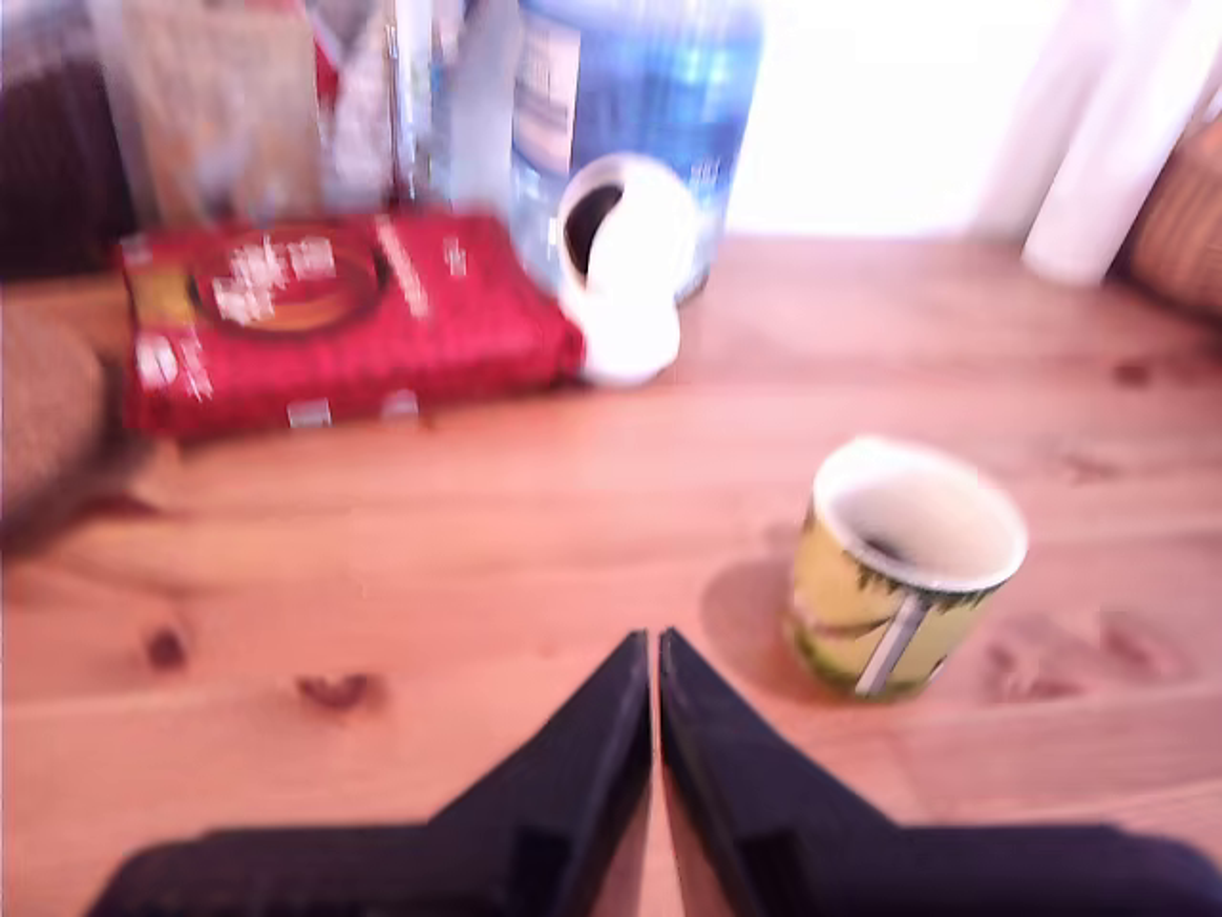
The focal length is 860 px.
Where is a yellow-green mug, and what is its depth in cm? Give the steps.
Pixel: (909, 535)
Endpoints: (806, 664), (961, 463)
Size in the image = √((961 − 806)² + (664 − 463)²) = 254 px
Physical size ≈ 10.8 cm
Depth = focal length × physical size ÷ size in the image = 860 × 10.8 ÷ 254 = 36.6 cm
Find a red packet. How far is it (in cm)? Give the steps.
Pixel: (325, 323)
Endpoints: (135, 339), (553, 301)
Size in the image = √((553 − 135)² + (339 − 301)²) = 420 px
Physical size ≈ 21.5 cm
Depth = focal length × physical size ÷ size in the image = 860 × 21.5 ÷ 420 = 44.0 cm
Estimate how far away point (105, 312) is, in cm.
50.8
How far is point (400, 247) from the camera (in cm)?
52.2
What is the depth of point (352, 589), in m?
0.375
